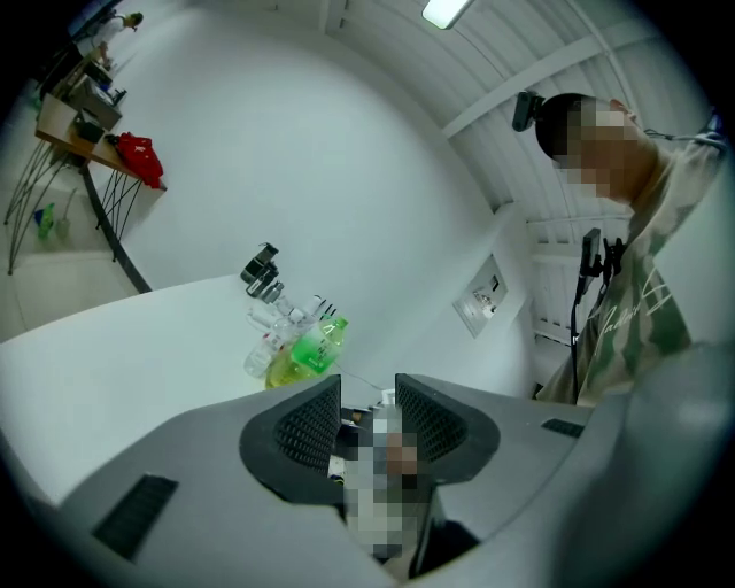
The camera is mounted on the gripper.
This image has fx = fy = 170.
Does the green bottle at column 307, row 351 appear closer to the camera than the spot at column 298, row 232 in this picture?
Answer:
yes
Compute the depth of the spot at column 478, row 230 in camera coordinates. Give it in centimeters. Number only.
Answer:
143
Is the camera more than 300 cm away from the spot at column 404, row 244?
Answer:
no
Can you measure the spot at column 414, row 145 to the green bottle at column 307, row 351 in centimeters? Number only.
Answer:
161
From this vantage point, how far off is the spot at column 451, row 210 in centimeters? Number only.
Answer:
132
